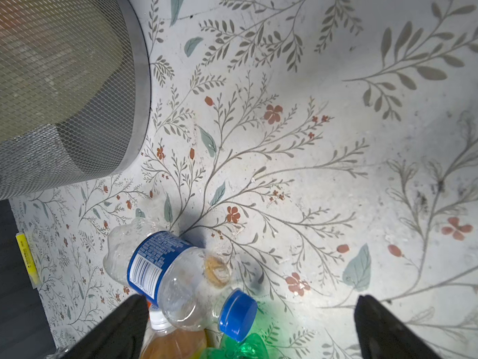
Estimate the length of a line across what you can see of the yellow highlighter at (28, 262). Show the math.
Actual size ≈ 12.8 cm
Edges: (19, 233), (37, 286)
Size in the image = √((37 − 19)² + (286 − 233)²) = 56 px
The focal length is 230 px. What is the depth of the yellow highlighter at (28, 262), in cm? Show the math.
Depth = focal length × actual size / size in the image = 230 × 12.8 / 56 = 52.6 cm
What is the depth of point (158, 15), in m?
0.22
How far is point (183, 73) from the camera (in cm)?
21.2
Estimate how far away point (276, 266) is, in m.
0.19
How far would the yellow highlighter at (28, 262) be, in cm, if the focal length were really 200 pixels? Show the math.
Depth = focal length × actual size / size in the image = 200 × 12.8 / 56 = 45.7 cm
